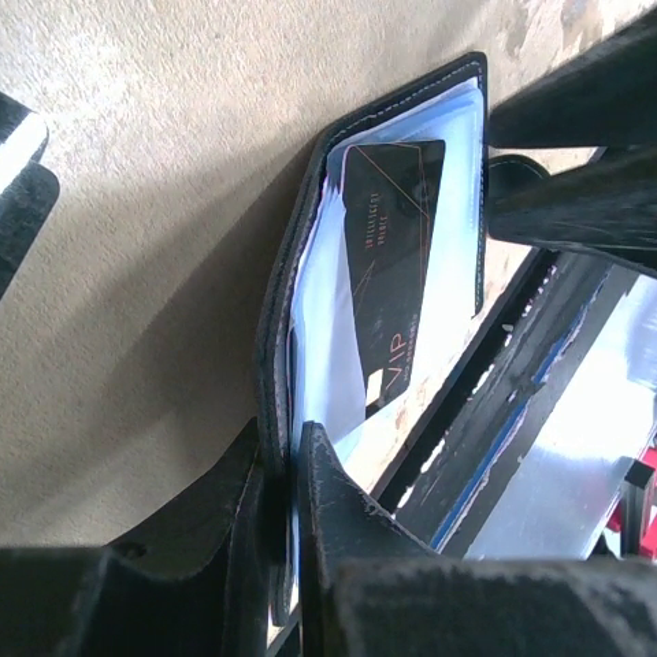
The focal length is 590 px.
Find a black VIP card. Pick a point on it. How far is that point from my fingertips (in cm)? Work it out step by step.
Where the fingertips would meet: at (286, 430), depth ~ 14.8 cm
Black VIP card: at (392, 171), depth ~ 15.7 cm
Ahead = object depth - fingertip depth = 15.7 - 14.8 = 0.9 cm
Right of the fingertips ~ 2.8 cm
Down from the fingertips ~ -6.7 cm
Distance = sqrt(ahead**2 + right**2 + down**2) = sqrt(0.9**2 + 2.8**2 + (-6.7)**2) = 7.3 cm
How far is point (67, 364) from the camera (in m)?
0.123
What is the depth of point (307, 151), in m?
0.151
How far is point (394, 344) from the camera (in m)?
0.186
